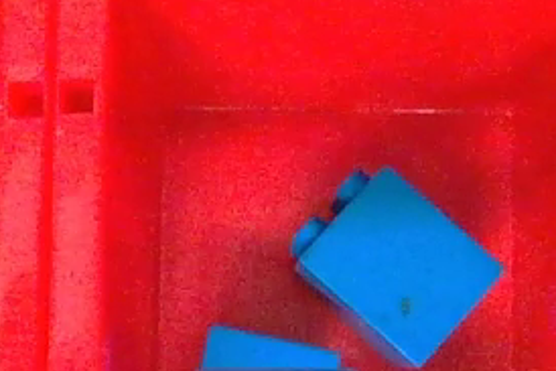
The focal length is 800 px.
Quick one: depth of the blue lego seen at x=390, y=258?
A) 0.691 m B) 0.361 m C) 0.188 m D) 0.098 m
C)
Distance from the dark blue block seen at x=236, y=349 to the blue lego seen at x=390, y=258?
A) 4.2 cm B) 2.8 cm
A)
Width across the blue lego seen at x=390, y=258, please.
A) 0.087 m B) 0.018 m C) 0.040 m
C)
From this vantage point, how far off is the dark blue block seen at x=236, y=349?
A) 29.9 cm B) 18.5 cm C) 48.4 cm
B)
